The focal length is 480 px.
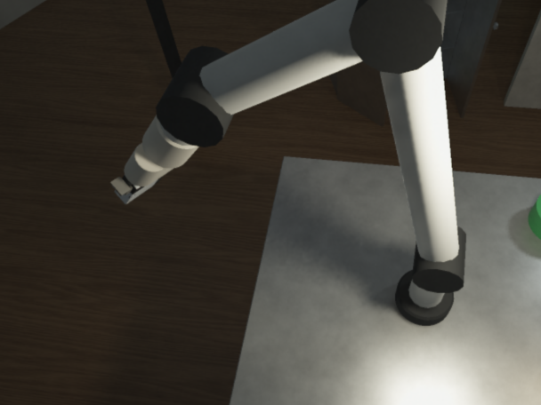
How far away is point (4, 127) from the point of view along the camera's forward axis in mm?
2415

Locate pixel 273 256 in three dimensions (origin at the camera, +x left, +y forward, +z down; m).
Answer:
(-0.008, 0.937, 0.106)

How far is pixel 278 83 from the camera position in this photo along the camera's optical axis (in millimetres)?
473

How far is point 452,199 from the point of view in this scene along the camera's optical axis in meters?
0.59

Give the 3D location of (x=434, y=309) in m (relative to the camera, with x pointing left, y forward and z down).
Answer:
(-0.285, 0.803, 0.186)

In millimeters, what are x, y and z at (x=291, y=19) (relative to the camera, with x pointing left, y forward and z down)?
(-124, 2732, -1044)

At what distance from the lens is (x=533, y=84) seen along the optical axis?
6.775 ft

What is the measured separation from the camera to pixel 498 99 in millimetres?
2230

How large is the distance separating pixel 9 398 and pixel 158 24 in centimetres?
141.2

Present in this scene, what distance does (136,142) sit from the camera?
7.475ft

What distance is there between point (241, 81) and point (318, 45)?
92mm

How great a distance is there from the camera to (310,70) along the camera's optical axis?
0.45 m

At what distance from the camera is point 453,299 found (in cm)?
81.3

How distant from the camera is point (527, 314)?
2.671ft
